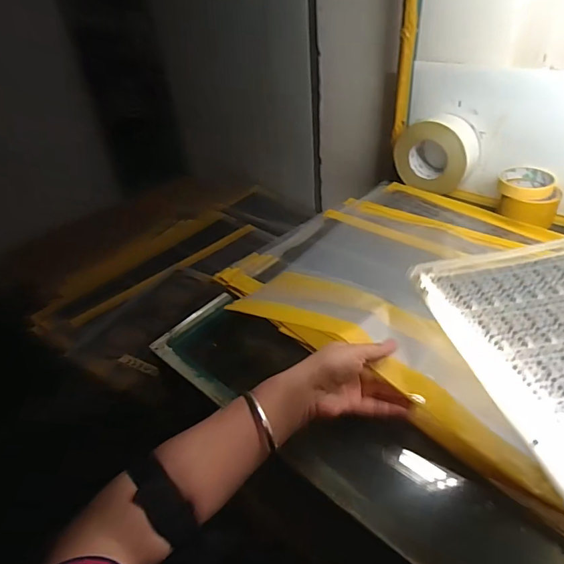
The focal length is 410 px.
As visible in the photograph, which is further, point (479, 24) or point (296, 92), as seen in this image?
point (296, 92)

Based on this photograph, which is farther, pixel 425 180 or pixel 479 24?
pixel 425 180

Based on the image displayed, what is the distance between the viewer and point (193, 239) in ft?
4.044

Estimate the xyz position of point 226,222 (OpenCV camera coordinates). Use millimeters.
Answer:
(-168, -180, 1241)

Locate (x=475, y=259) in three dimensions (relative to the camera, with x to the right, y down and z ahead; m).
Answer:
(0.157, -0.018, 0.334)

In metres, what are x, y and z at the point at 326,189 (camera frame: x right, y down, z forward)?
(0.125, -0.263, 1.165)

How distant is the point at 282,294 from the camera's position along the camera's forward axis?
60.0cm

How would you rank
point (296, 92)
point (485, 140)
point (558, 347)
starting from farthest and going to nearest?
point (296, 92) > point (485, 140) > point (558, 347)

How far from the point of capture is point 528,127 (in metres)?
0.711

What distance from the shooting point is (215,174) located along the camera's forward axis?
139.5cm

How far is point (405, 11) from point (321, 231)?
15.77 inches

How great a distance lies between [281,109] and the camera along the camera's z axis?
4.357ft

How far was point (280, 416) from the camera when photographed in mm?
361

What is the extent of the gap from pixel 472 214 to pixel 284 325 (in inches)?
16.82

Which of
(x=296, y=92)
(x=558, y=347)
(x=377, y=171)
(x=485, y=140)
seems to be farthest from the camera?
(x=296, y=92)

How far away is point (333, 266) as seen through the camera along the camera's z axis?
646mm

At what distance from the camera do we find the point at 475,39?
2.330ft

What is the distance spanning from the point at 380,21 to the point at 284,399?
2.677 feet

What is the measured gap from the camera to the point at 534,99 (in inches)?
26.93

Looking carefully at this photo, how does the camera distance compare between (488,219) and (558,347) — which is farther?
(488,219)

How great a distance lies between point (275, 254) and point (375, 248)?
168mm

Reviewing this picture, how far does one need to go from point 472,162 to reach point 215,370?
0.619 metres

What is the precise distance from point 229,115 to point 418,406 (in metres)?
1.272
